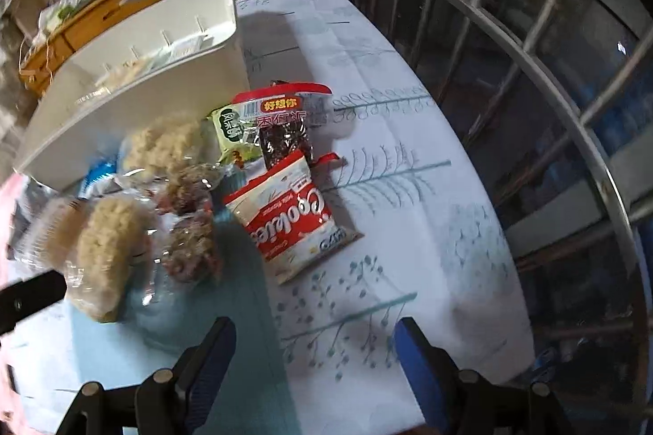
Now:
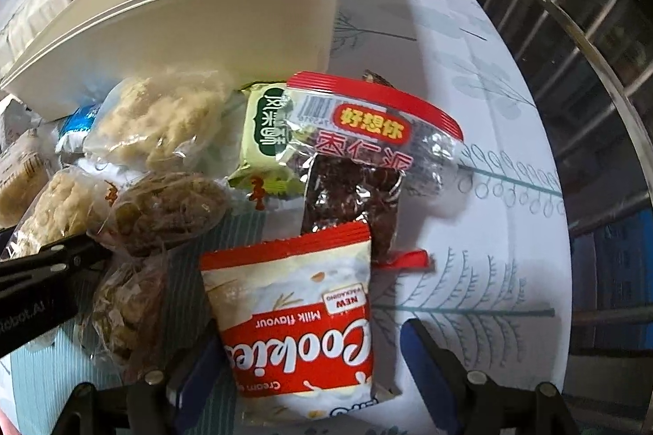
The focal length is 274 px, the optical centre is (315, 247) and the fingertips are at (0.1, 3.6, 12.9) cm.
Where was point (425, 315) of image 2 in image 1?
[352, 186]
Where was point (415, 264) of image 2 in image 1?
[332, 159]
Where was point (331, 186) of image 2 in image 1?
[271, 139]
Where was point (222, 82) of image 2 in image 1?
[194, 116]
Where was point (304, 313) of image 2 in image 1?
[284, 197]
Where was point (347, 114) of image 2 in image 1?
[267, 105]
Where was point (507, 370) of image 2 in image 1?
[427, 201]
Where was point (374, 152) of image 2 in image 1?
[286, 116]
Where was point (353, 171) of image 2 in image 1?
[279, 129]
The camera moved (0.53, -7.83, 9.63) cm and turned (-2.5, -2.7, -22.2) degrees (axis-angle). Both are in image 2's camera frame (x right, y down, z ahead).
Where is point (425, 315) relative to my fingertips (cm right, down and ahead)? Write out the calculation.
In image 1: (352, 186)
Lens distortion: small
With the camera's turn undone = (352, 186) rotated by (2.5, 2.7, 22.2) degrees = (388, 194)
Disparity in y = 194 - 315 = -121 px
Pixels from centre = 194 - 247 = -53 px
Depth = (focal length * move down - pixels from centre * move ahead) / disparity = (274 * (-7.83) - (-53) * 9.63) / (-121) = (-2145.42 - (-510.39)) / (-121) = -1635.03 / (-121) = 13.5 cm
Right of the camera ≈ 5.9 cm
Down from the camera ≈ 3.7 cm
Offset = (right, down, depth) - fingertips = (5.9, 3.7, 13.5) - (0.1, 3.6, 12.9) = (5.8, 0.1, 0.6) cm
Would closing now pinch that exact spot? no
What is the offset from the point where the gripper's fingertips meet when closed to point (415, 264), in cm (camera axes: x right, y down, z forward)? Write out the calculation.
In image 1: (332, 159)
Lens distortion: small
With the camera's turn undone = (332, 159) rotated by (2.5, 2.7, 22.2) degrees = (380, 161)
Disparity in y = 161 - 264 = -103 px
Pixels from centre = 161 - 247 = -86 px
Depth = (focal length * move down - pixels from centre * move ahead) / disparity = (274 * (-7.83) - (-86) * 9.63) / (-103) = (-2145.42 - (-828.18)) / (-103) = -1317.24 / (-103) = 12.8 cm
Right of the camera ≈ 4.9 cm
Down from the camera ≈ 0.9 cm
Offset = (right, down, depth) - fingertips = (4.9, 0.9, 12.8) - (0.1, 3.6, 12.9) = (4.8, -2.7, -0.1) cm
Would closing now pinch that exact spot? no
